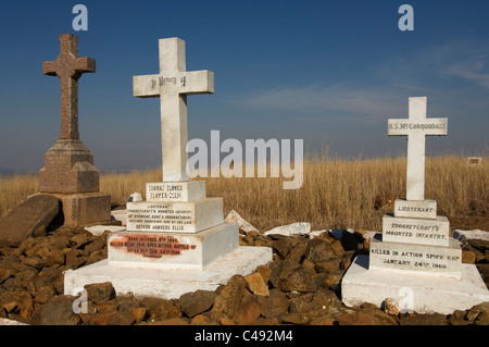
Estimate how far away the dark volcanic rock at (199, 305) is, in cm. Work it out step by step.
Edges: (180, 307), (216, 295)
Physical size ≈ 29.5 cm
Size in the image = √((216 - 180)² + (307 - 295)²) = 38 px
Focal length ≈ 420 px
Distance from the camera = focal length × physical size / size in the image = 420 × 29.5 / 38 = 326.1 cm
